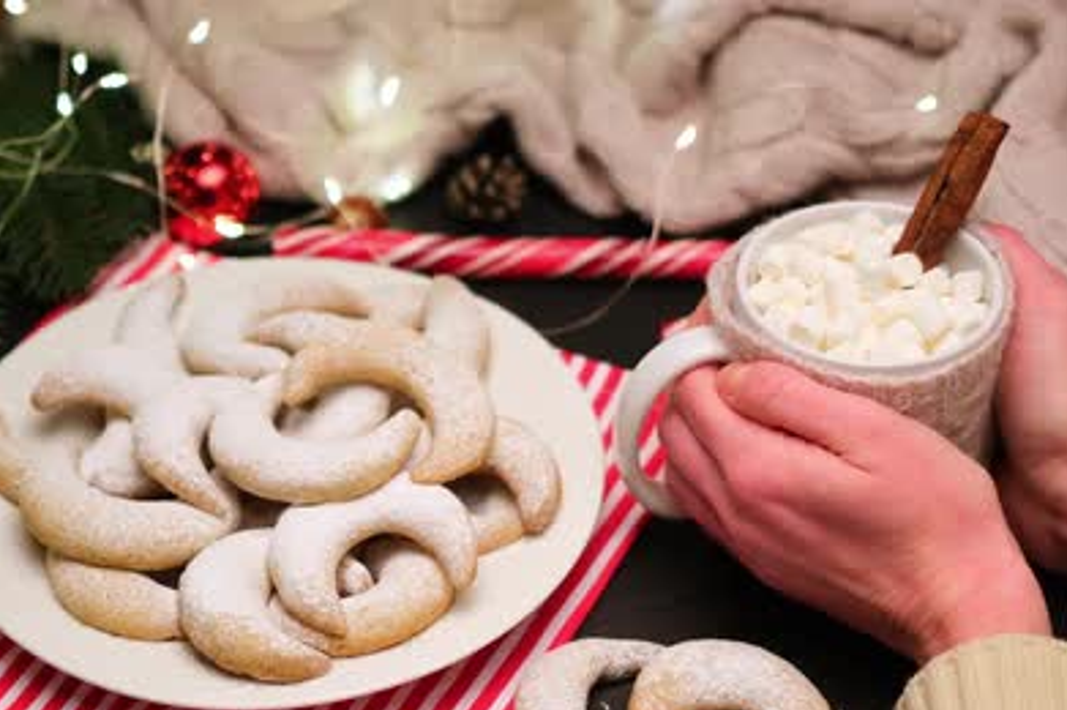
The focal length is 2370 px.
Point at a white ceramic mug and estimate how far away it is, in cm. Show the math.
Pixel: (863, 380)
Opposite edges: (629, 378), (1008, 323)
Size in pixels = sqrt((1008 - 629)^2 + (378 - 323)^2) = 383 px
Actual size: about 13.4 cm
Distance from the camera = focal length * actual size / size in pixels = 2370 * 13.4 / 383 = 82.9 cm
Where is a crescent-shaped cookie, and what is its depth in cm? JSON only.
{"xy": [88, 509], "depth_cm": 85.1}
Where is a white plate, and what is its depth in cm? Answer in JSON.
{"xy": [176, 664], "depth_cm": 83.3}
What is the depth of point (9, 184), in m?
1.033
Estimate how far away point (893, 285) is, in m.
0.825
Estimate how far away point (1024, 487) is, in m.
0.876
